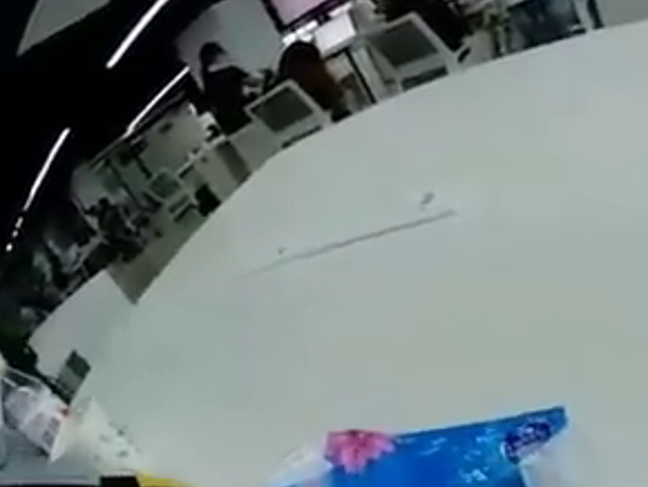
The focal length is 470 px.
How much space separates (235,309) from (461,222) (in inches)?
10.80

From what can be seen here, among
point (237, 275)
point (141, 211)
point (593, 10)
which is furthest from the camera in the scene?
point (141, 211)

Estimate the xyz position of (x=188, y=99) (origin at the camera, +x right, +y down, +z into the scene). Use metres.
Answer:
(-1.906, -1.902, 5.927)

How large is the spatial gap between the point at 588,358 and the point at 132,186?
21.025 feet

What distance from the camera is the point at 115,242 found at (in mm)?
5870

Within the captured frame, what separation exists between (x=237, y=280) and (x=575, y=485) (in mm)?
498

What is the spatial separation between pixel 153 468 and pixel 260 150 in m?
3.402

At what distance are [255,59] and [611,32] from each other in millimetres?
5560

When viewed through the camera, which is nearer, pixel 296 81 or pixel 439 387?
pixel 439 387

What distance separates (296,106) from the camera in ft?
9.561

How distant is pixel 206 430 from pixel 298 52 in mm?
2814

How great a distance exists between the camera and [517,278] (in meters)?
0.271

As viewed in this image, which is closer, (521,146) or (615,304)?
(615,304)

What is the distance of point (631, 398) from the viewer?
0.519 ft

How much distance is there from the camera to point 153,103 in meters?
5.970

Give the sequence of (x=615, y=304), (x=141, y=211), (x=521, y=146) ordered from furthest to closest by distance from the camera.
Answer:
1. (x=141, y=211)
2. (x=521, y=146)
3. (x=615, y=304)

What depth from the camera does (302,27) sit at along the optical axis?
3557mm

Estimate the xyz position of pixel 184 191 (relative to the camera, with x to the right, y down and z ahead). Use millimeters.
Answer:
(-1511, -582, 4857)

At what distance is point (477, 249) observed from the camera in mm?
324

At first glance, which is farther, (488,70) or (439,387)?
(488,70)

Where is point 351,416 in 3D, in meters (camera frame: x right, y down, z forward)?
(0.013, 0.100, 0.263)

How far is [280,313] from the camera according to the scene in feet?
1.433

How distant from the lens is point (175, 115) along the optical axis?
5.875 metres
